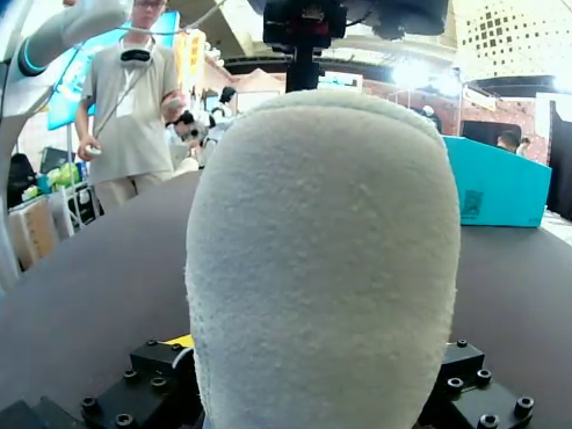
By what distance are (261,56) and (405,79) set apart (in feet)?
13.180

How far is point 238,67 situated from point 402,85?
458.1 centimetres

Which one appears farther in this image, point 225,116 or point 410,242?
point 225,116

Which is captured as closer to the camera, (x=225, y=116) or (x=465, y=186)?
(x=465, y=186)

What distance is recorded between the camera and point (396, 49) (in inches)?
188.87

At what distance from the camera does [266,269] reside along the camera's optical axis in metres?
0.046

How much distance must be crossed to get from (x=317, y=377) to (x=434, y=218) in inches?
1.60

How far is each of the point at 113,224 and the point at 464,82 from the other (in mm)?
6858

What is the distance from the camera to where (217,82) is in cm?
588.0

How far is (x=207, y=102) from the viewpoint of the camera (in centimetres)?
476.9

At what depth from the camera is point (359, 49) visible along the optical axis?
17.309 ft

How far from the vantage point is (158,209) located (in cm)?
41.2

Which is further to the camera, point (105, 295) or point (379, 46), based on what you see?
point (379, 46)

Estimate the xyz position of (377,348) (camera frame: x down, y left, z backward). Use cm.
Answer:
(2.6, -1.8, -4.0)

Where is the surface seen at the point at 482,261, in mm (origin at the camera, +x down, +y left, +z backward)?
(49, -228, -214)

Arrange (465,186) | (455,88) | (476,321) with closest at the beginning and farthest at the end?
(476,321)
(465,186)
(455,88)

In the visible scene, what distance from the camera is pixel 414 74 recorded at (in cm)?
497.4

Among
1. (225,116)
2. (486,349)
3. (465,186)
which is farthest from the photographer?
(225,116)

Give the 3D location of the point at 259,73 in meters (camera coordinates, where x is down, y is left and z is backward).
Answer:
(-4.143, 0.853, -6.295)

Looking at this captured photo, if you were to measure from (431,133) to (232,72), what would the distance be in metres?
7.689

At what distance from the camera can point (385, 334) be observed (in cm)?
4.1

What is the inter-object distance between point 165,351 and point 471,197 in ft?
1.372

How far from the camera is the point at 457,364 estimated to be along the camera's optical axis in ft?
0.174
